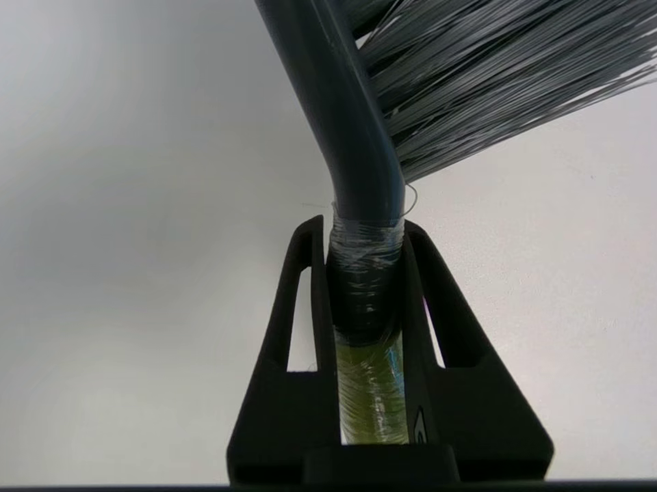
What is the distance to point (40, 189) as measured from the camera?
8.89 inches

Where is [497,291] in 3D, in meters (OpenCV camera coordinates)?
(0.084, 0.023, 0.220)

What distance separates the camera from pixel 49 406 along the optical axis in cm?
22.9

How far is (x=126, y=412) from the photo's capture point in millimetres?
228

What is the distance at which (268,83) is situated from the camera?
22.1cm

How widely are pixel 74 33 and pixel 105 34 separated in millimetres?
16

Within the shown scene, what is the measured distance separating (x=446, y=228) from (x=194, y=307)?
133mm

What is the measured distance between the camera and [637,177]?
216 mm

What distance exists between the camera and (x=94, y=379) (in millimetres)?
228

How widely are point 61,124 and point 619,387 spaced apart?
1.026 feet

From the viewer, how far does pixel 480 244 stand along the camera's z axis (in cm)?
21.9

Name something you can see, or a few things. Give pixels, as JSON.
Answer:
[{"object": "brush", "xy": [363, 171]}]

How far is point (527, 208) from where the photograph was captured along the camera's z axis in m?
0.218

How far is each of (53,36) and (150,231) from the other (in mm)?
110

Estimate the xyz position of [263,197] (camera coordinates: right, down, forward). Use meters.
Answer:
(-0.032, -0.024, 0.222)
